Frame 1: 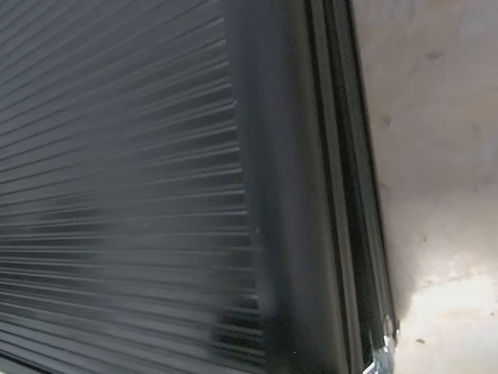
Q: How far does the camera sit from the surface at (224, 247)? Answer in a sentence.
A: Measured from the camera, the surface at (224, 247) is 9.5 centimetres away.
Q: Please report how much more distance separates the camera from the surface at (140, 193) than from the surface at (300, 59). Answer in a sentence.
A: The extra depth of the surface at (140, 193) over the surface at (300, 59) is 3.2 centimetres.
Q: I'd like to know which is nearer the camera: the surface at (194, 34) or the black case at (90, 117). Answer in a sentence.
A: Measured from the camera, the closer of the surface at (194, 34) and the black case at (90, 117) is the surface at (194, 34).
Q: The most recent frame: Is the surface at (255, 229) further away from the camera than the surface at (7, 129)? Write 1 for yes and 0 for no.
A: 0
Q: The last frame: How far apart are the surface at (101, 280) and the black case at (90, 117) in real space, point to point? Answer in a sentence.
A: Measured point to point, the surface at (101, 280) and the black case at (90, 117) are 5.5 centimetres apart.
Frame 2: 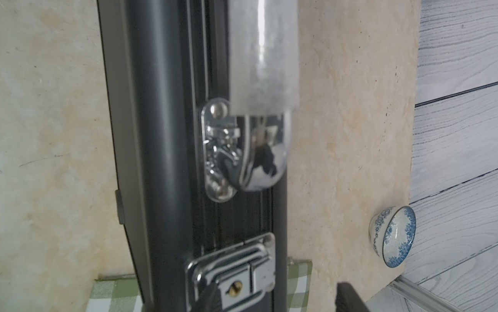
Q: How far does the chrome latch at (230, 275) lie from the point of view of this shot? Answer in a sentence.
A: The distance from the camera to the chrome latch at (230, 275) is 9.5 centimetres.
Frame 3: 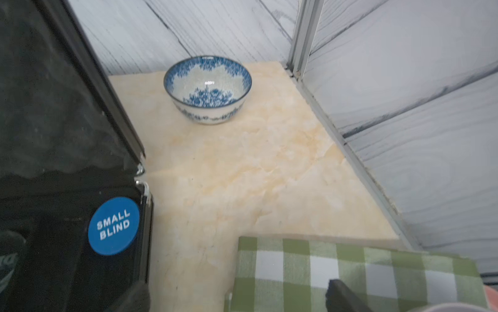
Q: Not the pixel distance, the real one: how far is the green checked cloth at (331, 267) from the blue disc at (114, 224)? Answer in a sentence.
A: The distance of the green checked cloth at (331, 267) from the blue disc at (114, 224) is about 19.6 centimetres.
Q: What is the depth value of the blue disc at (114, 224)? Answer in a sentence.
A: The depth of the blue disc at (114, 224) is 17.5 centimetres.
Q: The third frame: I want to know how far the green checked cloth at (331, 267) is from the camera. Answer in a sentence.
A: The green checked cloth at (331, 267) appears at a camera distance of 18.7 centimetres.
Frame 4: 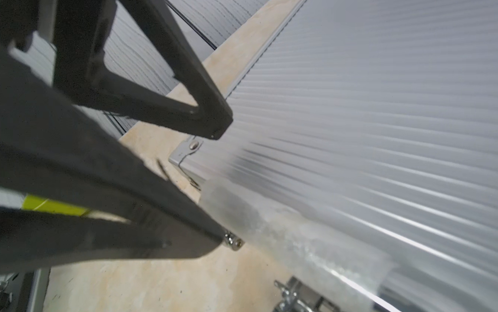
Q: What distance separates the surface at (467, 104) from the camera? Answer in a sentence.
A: Measured from the camera, the surface at (467, 104) is 8.7 centimetres away.
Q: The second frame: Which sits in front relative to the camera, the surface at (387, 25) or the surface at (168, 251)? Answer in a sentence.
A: In the comparison between the surface at (387, 25) and the surface at (168, 251), the closer to the camera is the surface at (168, 251).
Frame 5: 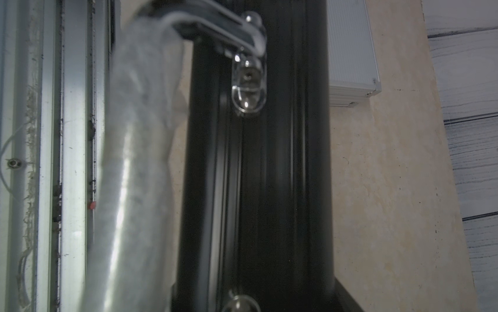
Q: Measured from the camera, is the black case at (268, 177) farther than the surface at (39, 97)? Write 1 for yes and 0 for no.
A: 0
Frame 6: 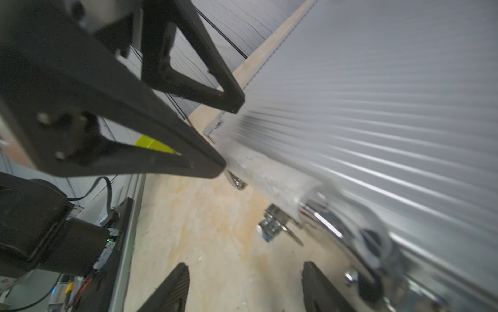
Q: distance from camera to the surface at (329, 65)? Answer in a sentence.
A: By my estimate, the surface at (329, 65) is 10.0 centimetres from the camera.
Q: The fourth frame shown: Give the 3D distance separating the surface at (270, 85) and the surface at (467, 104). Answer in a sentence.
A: The straight-line distance between the surface at (270, 85) and the surface at (467, 104) is 9.1 centimetres.
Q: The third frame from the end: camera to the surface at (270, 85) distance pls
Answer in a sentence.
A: The camera is separated from the surface at (270, 85) by 15.3 centimetres.
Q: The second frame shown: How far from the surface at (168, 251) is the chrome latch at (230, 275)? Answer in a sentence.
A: Between the chrome latch at (230, 275) and the surface at (168, 251), the distance is 2.3 centimetres.
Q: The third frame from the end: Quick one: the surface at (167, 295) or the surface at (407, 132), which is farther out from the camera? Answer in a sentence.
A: In terms of distance to the camera, between the surface at (407, 132) and the surface at (167, 295) the larger belongs to the surface at (167, 295).
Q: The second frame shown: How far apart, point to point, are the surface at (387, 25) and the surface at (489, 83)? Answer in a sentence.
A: From the surface at (387, 25) to the surface at (489, 83) it is 22.2 centimetres.
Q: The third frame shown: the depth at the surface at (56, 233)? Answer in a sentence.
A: The camera sees the surface at (56, 233) at a depth of 17.7 centimetres.
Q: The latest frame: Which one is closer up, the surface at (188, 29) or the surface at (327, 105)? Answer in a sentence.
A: Of the surface at (188, 29) and the surface at (327, 105), the shallower in depth is the surface at (327, 105).
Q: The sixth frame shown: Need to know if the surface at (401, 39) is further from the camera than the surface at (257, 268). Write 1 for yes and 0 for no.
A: 0
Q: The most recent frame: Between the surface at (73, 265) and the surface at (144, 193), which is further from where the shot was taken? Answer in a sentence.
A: As for the surface at (144, 193) and the surface at (73, 265), the farther away is the surface at (144, 193).
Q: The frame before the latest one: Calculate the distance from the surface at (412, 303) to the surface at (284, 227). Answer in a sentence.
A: The distance separating the surface at (412, 303) and the surface at (284, 227) is roughly 45.9 centimetres.
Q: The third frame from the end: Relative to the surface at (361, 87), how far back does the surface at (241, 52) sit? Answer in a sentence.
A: Compared with the surface at (361, 87), the surface at (241, 52) is farther from the lens by 23.9 centimetres.
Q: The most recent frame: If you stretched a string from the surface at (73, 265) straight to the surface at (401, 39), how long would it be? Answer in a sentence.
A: Measured point to point, the surface at (73, 265) and the surface at (401, 39) are 38.0 centimetres apart.
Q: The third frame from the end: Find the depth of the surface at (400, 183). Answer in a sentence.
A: In camera coordinates, the surface at (400, 183) has a depth of 8.0 centimetres.
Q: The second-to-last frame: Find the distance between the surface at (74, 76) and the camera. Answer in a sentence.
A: The surface at (74, 76) is at a depth of 24.2 centimetres.
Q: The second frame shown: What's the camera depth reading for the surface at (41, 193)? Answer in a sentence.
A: From where the picture was taken, the surface at (41, 193) is about 26.3 centimetres away.
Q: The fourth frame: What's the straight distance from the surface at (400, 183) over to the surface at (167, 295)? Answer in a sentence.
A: From the surface at (400, 183) to the surface at (167, 295) it is 15.5 centimetres.
